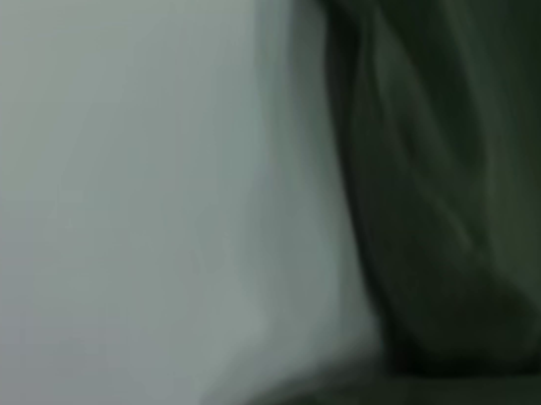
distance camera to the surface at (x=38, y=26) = 163 millimeters.
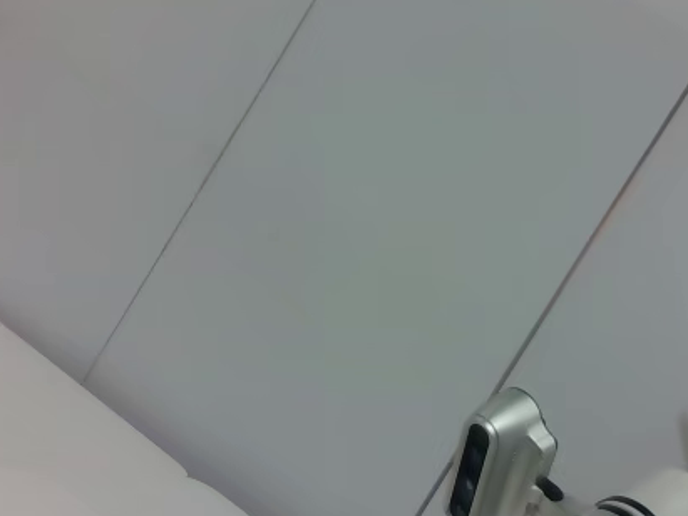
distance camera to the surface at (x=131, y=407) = 1023 millimeters.
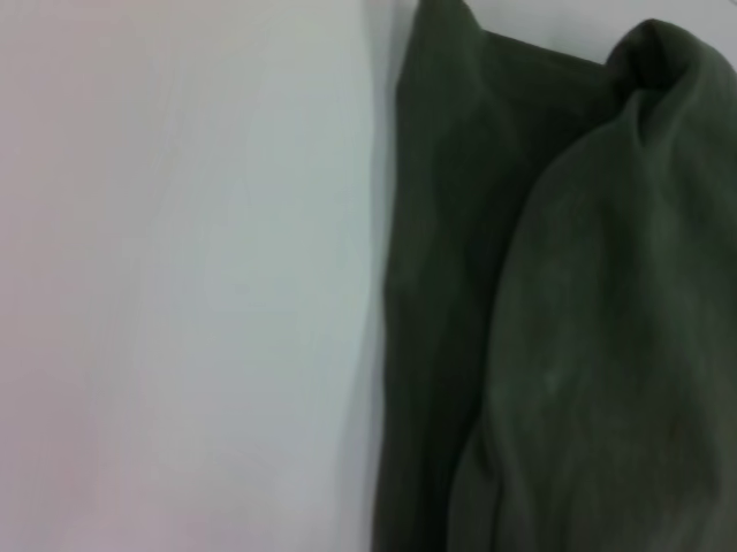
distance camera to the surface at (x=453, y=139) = 233 millimeters.
